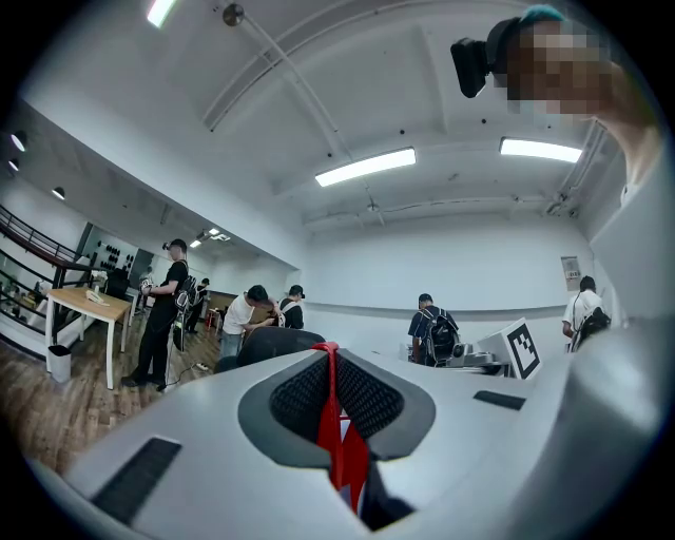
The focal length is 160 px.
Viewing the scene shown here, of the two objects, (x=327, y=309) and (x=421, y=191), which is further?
(x=327, y=309)

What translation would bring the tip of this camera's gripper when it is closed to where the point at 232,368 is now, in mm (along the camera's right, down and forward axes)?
(-382, 309, 360)

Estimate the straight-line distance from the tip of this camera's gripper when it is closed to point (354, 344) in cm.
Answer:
279.7

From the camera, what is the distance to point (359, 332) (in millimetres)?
2624

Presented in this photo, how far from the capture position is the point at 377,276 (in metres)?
2.709

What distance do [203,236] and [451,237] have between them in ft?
19.388

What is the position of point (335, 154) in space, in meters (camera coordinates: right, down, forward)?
(0.018, -1.672, 2.001)

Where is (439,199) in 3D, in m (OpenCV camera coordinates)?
(1.673, -1.128, 2.161)

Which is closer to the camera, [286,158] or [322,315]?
[286,158]

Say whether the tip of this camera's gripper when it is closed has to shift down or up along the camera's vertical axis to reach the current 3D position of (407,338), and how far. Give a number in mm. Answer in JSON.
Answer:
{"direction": "down", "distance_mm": 998}

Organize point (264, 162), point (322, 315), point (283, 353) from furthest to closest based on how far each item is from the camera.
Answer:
1. point (322, 315)
2. point (264, 162)
3. point (283, 353)

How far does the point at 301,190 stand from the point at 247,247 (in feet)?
4.498

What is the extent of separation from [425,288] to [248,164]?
3536 millimetres

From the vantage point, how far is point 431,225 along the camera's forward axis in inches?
97.68

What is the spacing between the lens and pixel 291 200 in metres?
3.085

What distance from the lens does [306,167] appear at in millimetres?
2335

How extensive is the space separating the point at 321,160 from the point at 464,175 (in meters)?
2.212

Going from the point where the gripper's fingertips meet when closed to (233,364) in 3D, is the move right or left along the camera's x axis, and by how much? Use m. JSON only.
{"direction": "left", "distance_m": 0.383}

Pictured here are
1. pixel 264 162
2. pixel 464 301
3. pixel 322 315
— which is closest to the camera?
pixel 464 301

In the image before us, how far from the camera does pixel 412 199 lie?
2.375m

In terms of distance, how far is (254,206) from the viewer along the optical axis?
7.830 ft

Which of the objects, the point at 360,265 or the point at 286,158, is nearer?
the point at 286,158

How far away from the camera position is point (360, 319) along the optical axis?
8.825 feet

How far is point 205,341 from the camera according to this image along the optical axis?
10.653ft

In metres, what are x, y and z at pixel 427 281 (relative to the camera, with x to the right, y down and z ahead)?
(1.460, 0.172, 2.291)

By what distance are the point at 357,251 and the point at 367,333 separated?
1524mm

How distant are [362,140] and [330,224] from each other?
1.826 m
